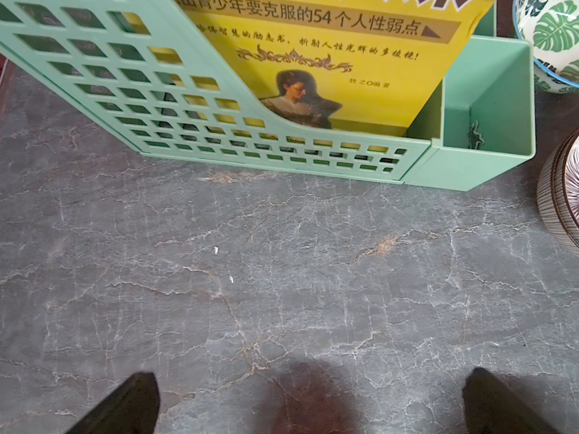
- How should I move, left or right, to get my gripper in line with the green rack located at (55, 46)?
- Left.
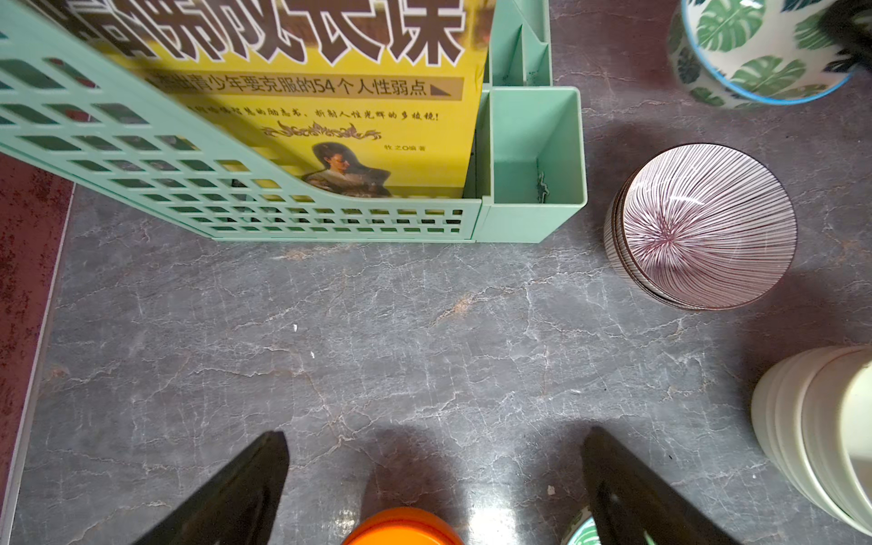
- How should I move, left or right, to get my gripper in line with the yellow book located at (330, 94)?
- Left.
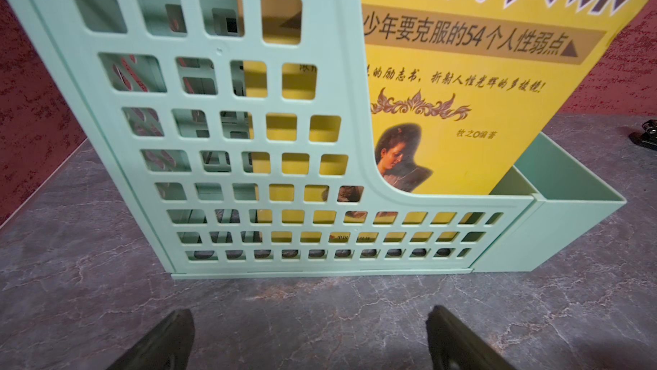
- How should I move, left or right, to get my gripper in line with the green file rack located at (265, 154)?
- Left.
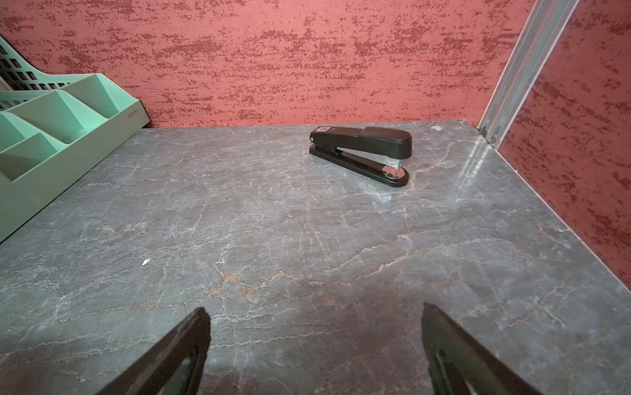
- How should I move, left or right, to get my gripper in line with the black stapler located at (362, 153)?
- Right.
